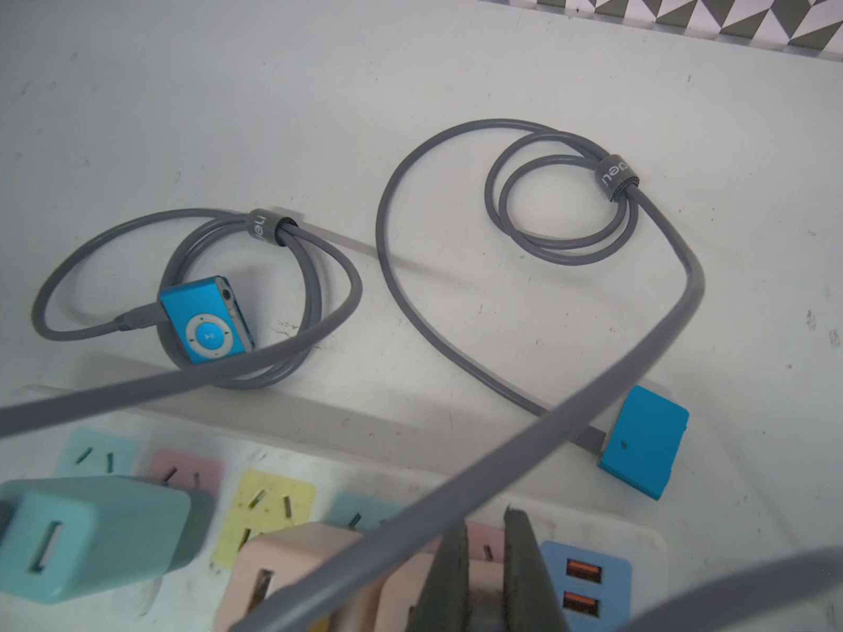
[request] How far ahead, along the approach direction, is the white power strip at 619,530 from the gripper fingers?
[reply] 3.8 centimetres
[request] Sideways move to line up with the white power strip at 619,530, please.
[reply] right 6.0 centimetres
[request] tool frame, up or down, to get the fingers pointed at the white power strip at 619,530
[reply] down
